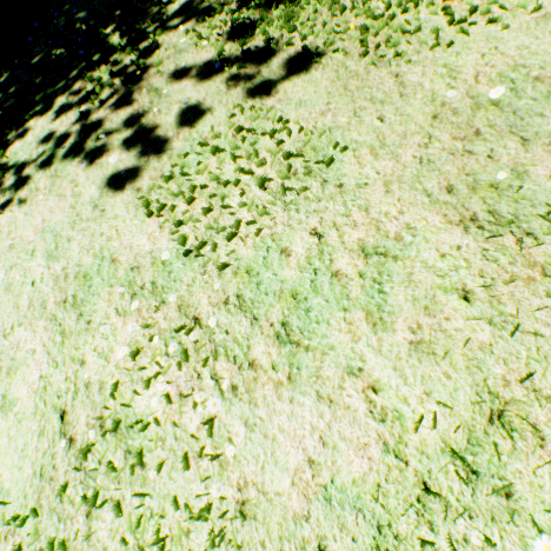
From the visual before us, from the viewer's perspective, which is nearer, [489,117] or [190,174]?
[489,117]

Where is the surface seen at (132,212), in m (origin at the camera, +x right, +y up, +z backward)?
(-1.42, 0.64, -3.81)

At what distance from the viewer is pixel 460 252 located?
2.28 meters

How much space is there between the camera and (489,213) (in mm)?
2300

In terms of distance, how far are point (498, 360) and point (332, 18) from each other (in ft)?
12.1

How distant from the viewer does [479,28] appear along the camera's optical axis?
288 cm

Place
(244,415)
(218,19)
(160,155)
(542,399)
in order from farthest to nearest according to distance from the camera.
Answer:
(218,19) → (160,155) → (244,415) → (542,399)

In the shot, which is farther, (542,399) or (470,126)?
(470,126)

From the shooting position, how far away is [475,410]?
1945 millimetres

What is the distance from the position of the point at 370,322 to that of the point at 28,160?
5.34 m

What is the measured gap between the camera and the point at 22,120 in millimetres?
6042

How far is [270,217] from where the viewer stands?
9.94 feet

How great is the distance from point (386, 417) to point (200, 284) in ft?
5.54

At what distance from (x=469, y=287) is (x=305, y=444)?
4.31ft

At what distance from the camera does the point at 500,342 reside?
201cm

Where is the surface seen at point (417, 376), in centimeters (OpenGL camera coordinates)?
(80, -56, -212)

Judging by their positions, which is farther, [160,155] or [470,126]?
[160,155]

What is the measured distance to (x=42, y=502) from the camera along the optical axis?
9.28 ft

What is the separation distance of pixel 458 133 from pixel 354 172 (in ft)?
2.60

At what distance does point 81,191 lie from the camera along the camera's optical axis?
170 inches

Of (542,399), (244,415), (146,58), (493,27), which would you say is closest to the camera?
(542,399)

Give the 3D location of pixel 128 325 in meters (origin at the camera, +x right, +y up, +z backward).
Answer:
(-1.14, -0.38, -3.04)

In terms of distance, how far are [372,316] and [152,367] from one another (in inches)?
65.4
